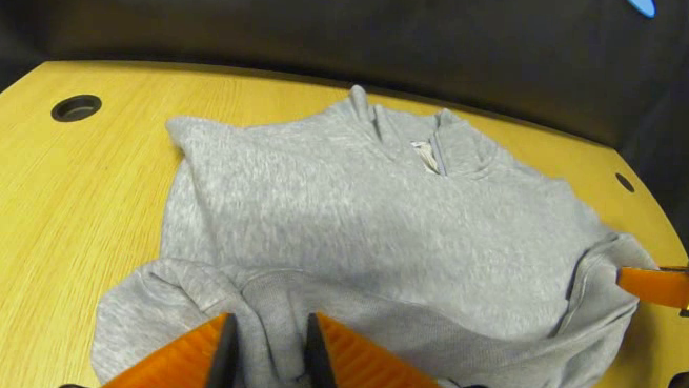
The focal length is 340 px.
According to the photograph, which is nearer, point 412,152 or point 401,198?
point 401,198

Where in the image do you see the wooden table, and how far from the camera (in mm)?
[17,216], 143 mm

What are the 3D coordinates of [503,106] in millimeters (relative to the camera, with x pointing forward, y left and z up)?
(440, -239, 137)

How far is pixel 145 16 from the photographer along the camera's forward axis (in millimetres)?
279

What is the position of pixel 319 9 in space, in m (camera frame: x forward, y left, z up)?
(0.307, 0.016, 0.220)

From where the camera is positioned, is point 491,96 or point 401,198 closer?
point 401,198

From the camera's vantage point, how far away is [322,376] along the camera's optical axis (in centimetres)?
9.5

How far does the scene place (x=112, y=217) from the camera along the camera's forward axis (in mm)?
172

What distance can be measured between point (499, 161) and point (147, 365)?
32.6 centimetres

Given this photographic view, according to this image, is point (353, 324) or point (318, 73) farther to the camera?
point (318, 73)

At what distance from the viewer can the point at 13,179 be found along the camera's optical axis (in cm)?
16.0

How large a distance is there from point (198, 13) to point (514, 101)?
437 millimetres

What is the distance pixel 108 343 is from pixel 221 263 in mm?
75

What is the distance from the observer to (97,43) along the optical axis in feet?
0.952

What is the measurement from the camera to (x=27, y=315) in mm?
106

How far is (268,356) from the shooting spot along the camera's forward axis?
0.422 feet

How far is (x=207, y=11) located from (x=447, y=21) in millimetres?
268

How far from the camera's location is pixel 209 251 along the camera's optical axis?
0.164m
